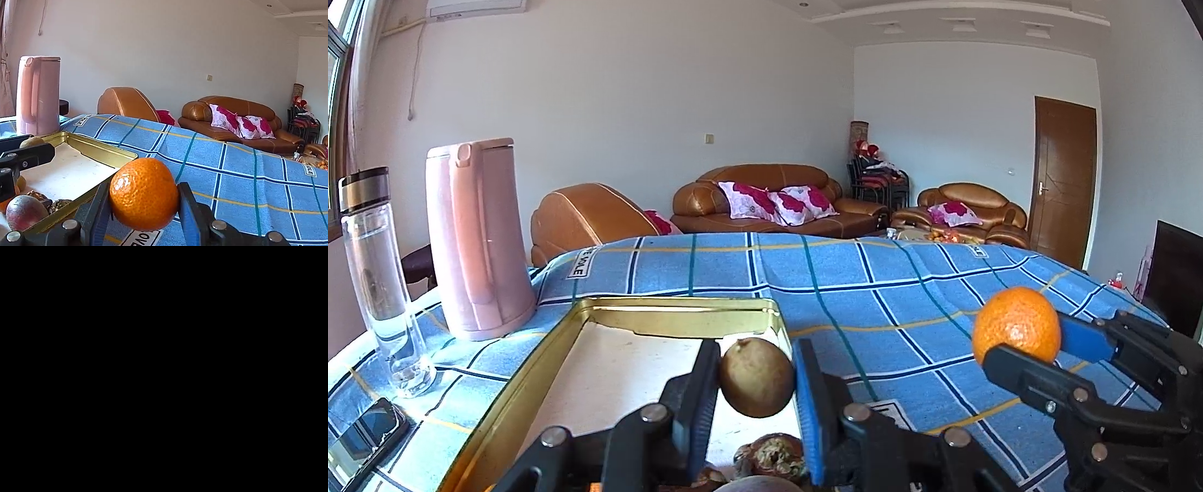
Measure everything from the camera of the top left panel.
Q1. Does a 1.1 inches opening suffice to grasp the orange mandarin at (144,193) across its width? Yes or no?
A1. No

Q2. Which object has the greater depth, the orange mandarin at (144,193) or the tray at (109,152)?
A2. tray

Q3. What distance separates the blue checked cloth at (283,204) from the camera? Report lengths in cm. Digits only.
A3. 27.6

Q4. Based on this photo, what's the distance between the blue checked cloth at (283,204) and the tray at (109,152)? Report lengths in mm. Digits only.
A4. 352

